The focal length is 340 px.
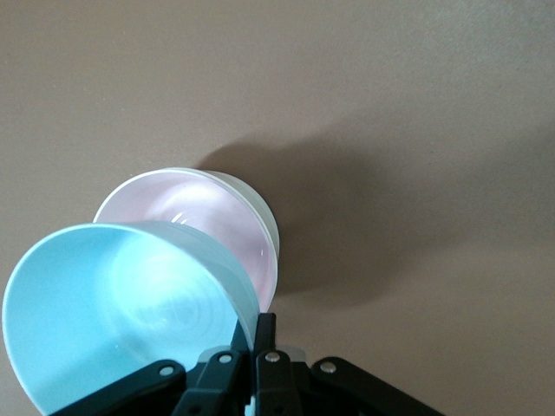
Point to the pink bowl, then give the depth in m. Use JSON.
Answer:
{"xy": [186, 212], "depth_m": 0.252}

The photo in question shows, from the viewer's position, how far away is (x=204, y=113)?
0.766ft

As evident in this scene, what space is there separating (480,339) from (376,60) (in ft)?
0.63

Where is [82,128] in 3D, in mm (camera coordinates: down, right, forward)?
(-64, -157, 265)

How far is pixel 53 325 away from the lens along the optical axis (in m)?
0.17

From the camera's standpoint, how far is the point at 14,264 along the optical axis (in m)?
0.33

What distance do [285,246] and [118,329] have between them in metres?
0.12

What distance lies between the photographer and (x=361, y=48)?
19.5 centimetres

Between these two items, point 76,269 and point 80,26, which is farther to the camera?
point 80,26

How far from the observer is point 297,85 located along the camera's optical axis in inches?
8.31

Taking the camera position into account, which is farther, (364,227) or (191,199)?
(191,199)

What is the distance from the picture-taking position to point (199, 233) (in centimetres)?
15.9

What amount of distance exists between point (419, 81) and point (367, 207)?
8.1cm

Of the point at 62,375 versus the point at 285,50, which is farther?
the point at 285,50

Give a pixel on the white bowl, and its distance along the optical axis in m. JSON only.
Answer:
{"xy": [267, 221], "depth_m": 0.228}

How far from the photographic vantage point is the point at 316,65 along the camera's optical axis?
204 mm

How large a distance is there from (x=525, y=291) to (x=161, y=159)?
26.2 centimetres

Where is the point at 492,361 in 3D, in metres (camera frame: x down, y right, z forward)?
(0.104, 0.145, 0.225)

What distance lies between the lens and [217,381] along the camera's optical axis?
103 millimetres
